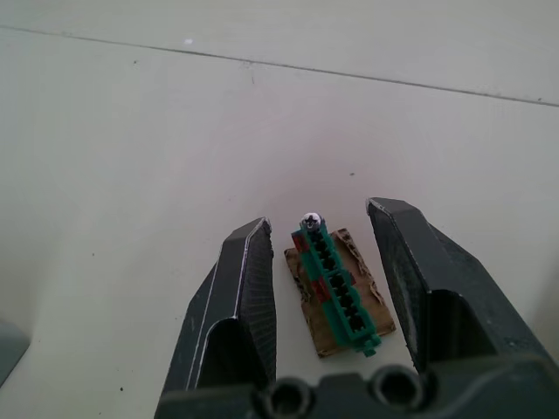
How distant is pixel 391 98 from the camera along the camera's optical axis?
14.3cm

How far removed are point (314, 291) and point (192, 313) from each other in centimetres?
4.9

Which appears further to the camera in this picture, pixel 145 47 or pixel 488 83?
pixel 145 47

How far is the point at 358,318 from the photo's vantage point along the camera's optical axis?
0.097m

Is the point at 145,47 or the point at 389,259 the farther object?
the point at 145,47

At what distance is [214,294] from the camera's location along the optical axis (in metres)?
0.067

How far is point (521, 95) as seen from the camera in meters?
0.138

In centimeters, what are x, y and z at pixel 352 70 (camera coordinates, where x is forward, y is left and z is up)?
(15.4, -3.3, 6.2)

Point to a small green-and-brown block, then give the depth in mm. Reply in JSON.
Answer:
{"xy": [337, 293], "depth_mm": 99}

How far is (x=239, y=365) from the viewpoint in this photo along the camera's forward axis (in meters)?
0.067

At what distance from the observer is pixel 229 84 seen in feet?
0.562

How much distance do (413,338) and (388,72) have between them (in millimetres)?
117

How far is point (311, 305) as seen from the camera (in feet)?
0.353

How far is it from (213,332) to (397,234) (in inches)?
1.65

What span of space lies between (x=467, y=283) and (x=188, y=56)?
0.584 feet

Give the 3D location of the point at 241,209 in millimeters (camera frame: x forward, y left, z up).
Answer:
(136, 15, -1)

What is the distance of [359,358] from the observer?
111 mm

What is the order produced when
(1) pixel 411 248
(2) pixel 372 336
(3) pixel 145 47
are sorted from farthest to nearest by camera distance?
(3) pixel 145 47
(2) pixel 372 336
(1) pixel 411 248
